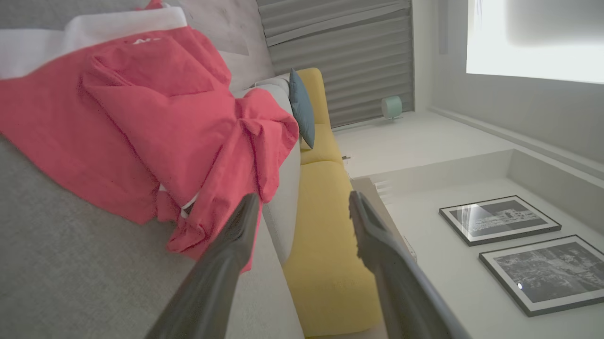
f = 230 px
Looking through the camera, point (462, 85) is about 9 ft away.
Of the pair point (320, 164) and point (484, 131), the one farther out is point (484, 131).
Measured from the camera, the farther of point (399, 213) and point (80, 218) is point (399, 213).
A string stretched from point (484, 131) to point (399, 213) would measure 5 ft.
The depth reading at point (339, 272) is 3 ft.
